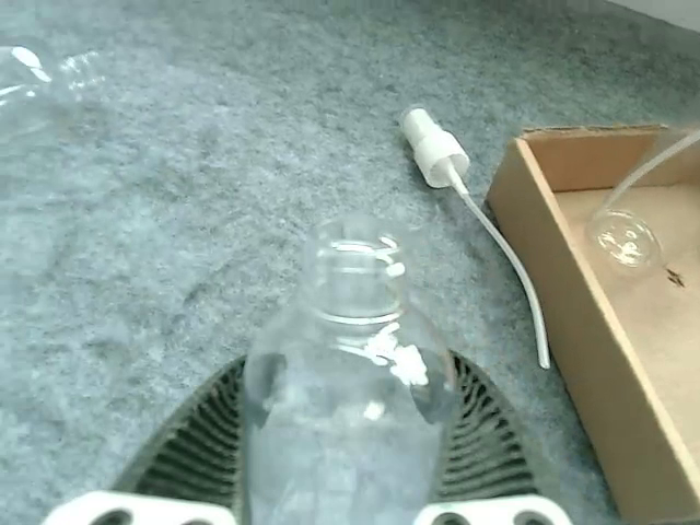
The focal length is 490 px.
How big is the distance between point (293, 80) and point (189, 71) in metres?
0.056

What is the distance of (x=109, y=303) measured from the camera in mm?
194

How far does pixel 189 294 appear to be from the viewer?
0.201 meters

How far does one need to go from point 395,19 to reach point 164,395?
0.882 feet

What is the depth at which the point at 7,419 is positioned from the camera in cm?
16.7

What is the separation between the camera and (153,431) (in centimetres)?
17.3

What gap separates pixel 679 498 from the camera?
5.97 inches

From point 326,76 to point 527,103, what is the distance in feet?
0.401

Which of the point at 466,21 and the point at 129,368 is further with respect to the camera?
the point at 466,21

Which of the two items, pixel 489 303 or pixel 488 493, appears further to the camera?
pixel 489 303

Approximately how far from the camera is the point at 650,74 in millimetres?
336

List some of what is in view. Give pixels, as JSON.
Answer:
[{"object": "uncapped bottle", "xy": [350, 328]}]

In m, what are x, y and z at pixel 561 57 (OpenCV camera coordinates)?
(0.132, -0.137, 0.330)

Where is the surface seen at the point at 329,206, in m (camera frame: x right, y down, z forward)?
(-0.016, -0.027, 0.235)

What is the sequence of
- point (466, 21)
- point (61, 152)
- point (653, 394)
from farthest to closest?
point (466, 21) > point (61, 152) > point (653, 394)

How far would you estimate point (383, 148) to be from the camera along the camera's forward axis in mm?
261

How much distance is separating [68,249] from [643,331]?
25.2cm

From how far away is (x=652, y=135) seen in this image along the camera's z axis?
0.242 meters
